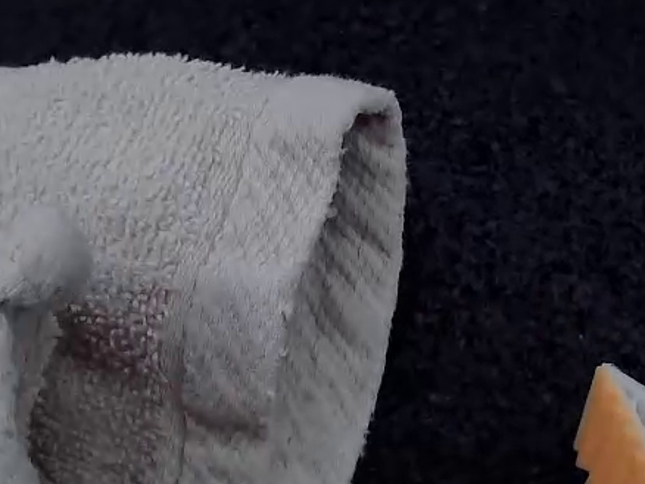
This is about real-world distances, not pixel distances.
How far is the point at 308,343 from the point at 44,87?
0.069 metres

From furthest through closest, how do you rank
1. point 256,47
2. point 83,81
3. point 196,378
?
point 256,47 > point 83,81 > point 196,378

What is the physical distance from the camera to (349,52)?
157 millimetres

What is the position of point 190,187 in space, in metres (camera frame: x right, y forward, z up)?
(-0.020, 0.124, 0.008)

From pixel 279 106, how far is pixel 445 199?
0.114 feet

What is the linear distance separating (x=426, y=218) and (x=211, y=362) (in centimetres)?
4.7

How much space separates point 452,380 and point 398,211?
1.15 inches

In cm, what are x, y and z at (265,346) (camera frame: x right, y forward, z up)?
(-0.8, 11.5, -1.5)

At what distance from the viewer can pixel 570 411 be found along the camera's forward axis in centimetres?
12.4

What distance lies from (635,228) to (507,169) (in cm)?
2.6

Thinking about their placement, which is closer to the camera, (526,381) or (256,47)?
(526,381)

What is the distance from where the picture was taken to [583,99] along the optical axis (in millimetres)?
145

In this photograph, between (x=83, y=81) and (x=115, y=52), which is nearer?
(x=83, y=81)

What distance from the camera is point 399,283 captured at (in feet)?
0.450

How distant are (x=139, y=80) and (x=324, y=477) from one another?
0.074 meters

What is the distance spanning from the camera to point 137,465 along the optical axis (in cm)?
11.8

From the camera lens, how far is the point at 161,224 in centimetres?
12.2

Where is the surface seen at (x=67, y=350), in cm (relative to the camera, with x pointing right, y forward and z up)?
(-3.9, 11.9, -1.7)

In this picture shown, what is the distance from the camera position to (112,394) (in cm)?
11.9

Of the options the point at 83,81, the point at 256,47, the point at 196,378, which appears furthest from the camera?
the point at 256,47

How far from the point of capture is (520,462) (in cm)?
12.2

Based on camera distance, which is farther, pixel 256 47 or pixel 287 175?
pixel 256 47

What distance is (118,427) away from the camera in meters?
0.119
